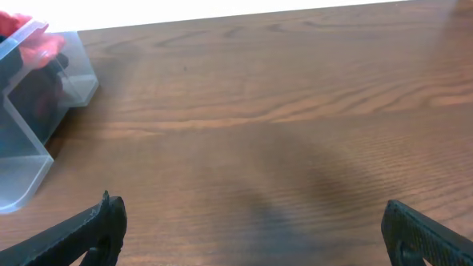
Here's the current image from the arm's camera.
Is the target, the container near (24,153), left or right of where the fingers are?

Left.

Tool tip moves 39 centimetres along its heading. Still short of the container near (24,153) afterwards?

No.

